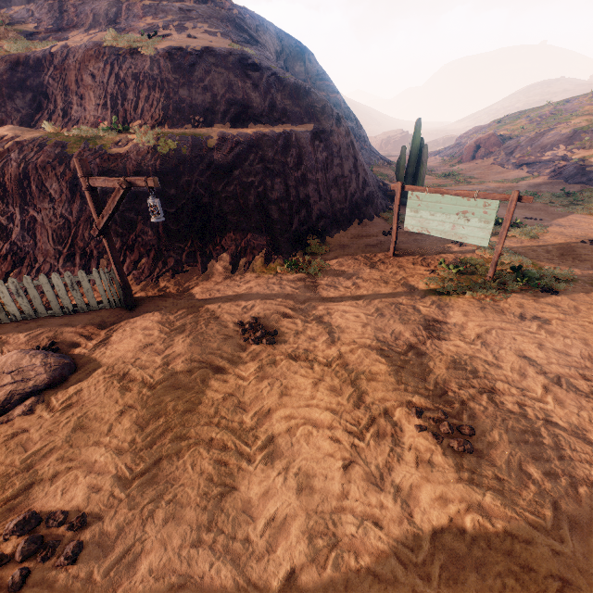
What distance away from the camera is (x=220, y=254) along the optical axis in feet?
27.8

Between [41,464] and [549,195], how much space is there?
24171 mm

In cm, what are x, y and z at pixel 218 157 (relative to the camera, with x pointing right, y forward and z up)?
(-246, 933, 436)

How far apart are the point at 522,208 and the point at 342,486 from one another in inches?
695

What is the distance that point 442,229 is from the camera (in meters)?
8.20

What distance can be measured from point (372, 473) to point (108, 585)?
8.89ft

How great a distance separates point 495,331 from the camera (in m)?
5.83

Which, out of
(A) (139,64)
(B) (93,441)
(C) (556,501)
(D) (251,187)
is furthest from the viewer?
(A) (139,64)

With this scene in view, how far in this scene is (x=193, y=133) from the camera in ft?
31.9

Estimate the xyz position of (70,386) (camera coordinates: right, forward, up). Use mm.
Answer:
(-3573, 4695, -1431)

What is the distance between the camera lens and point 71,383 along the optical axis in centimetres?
477

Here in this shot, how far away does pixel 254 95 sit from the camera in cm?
1239

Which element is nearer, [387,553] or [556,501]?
[387,553]

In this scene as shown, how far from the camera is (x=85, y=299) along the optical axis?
23.3 ft

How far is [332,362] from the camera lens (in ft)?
16.8

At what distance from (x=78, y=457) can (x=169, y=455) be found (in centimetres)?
115

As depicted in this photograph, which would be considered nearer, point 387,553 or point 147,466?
point 387,553

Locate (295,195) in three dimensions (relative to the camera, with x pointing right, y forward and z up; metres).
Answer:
(-0.05, 10.53, 3.57)

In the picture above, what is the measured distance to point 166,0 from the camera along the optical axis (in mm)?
20406

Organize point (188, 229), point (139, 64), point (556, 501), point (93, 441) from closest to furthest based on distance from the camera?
1. point (556, 501)
2. point (93, 441)
3. point (188, 229)
4. point (139, 64)

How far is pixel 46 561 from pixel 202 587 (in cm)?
153

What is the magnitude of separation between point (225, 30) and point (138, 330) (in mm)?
20431

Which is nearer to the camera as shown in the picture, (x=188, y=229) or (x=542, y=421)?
(x=542, y=421)
